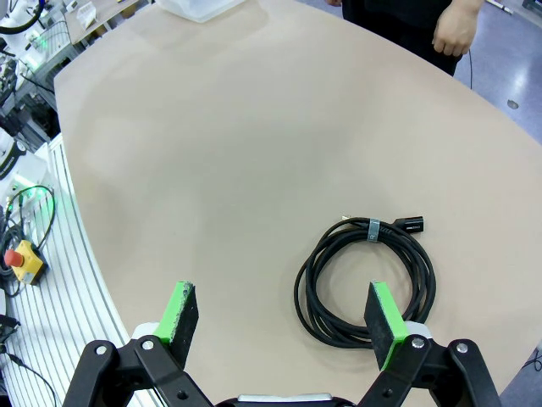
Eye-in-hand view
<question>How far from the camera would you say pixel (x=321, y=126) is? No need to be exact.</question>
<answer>40 centimeters</answer>
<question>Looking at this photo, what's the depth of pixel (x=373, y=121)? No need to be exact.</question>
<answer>39 centimeters</answer>
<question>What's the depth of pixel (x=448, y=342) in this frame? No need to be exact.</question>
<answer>26 centimeters</answer>
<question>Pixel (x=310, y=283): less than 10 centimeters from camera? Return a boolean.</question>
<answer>False</answer>
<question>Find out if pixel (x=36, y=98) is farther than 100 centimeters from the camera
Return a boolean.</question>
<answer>True</answer>
